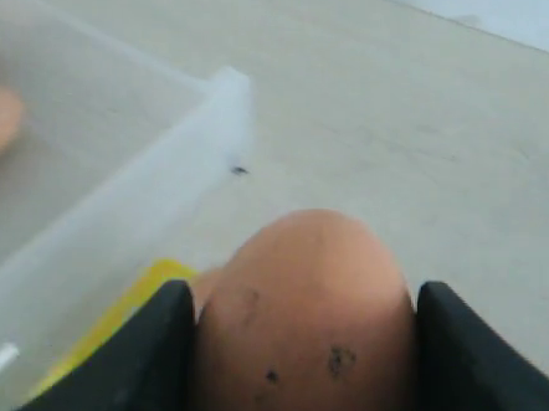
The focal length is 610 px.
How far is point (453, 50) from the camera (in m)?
0.460
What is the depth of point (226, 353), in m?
0.094
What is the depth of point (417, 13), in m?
0.487
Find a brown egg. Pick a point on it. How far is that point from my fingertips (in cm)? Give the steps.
Where the fingertips would meet: at (305, 324), depth ≈ 12.0 cm
Brown egg: at (303, 379), depth ≈ 8.9 cm
Forward = object depth - fingertip depth = 8.9 - 12.0 = -3.1 cm
Right of the fingertips ≈ 0.0 cm
Down from the fingertips ≈ 0.0 cm
Distance = sqrt(forward^2 + right^2 + down^2) = sqrt((-3.1)^2 + 0.0^2 + 0.0^2) = 3.1 cm
